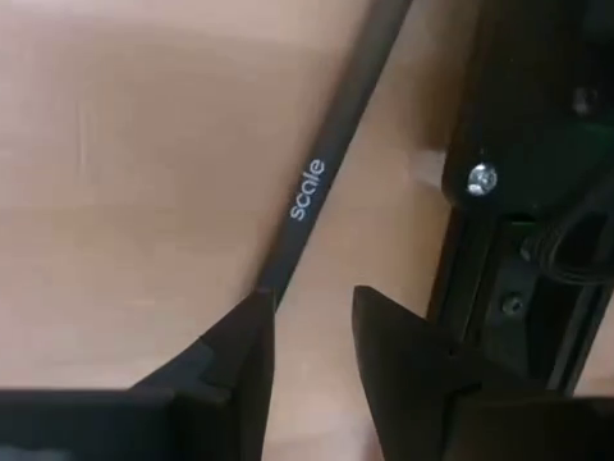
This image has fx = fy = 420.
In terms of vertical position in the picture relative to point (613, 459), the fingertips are further up.
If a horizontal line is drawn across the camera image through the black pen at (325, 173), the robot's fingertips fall below it.
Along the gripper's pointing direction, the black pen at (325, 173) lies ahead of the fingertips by 23 millimeters.
